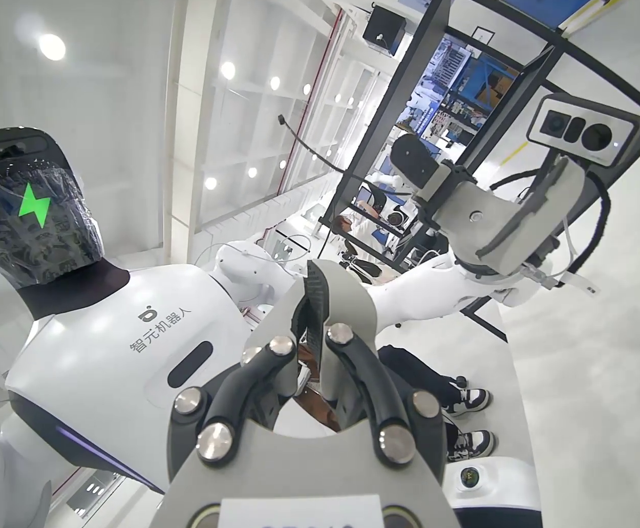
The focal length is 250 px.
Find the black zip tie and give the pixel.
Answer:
(303, 142)

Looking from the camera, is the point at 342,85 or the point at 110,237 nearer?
the point at 110,237

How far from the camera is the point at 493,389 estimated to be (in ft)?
3.45

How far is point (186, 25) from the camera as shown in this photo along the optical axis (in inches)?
86.07

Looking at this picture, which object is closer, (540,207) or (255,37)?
(540,207)

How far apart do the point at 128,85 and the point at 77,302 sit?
3.13 metres

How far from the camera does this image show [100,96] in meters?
2.11

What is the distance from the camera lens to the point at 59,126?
1970mm

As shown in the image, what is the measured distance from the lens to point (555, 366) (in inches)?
11.46

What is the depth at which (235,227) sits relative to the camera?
4.34 m

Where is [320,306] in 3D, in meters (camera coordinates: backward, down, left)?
(-0.103, 0.019, 0.000)

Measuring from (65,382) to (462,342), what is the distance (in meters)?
1.73

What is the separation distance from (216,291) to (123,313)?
0.12 meters

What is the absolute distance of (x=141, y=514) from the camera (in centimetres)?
269.7

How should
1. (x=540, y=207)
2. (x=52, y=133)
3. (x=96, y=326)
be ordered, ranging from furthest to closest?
(x=52, y=133) > (x=96, y=326) > (x=540, y=207)

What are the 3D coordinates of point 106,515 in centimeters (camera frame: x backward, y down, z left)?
(-263.7, 312.5, 264.3)

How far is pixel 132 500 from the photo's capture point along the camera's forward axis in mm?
2766

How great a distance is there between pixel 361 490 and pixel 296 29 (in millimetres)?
4736
